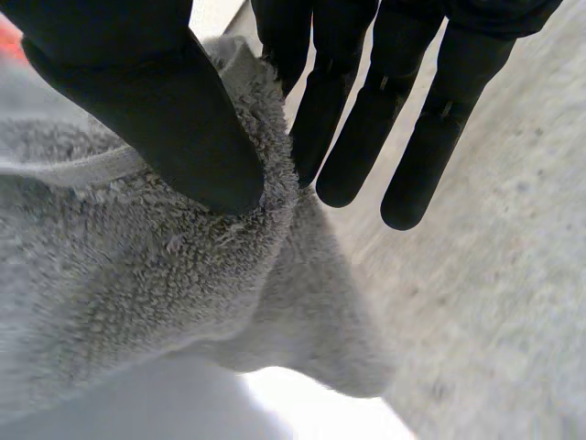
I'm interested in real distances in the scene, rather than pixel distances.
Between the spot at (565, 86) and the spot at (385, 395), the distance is 48.7 cm.
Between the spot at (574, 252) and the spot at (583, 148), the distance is 13.2 cm.
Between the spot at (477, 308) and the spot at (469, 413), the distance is 13.6 cm.
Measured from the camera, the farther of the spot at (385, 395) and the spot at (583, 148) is the spot at (385, 395).
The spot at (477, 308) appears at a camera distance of 48.1 cm.
